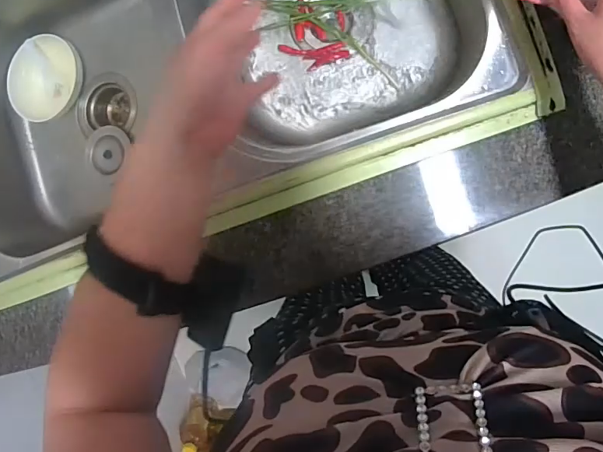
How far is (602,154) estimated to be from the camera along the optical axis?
0.431 meters

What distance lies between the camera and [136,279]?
289 millimetres

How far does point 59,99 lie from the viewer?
2.122ft

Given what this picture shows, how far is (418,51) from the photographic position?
0.573 meters

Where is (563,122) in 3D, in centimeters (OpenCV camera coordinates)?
(26.7, -10.5, 43.0)

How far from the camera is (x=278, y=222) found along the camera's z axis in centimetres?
48.2

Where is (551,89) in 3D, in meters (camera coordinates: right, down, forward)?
(0.251, -0.137, 0.423)

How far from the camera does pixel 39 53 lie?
625mm

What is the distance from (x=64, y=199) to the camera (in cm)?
68.0

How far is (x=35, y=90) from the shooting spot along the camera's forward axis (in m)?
0.638

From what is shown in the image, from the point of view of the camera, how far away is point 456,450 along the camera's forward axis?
185 mm

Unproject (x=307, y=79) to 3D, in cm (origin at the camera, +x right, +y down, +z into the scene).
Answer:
(0.5, -18.9, 60.3)
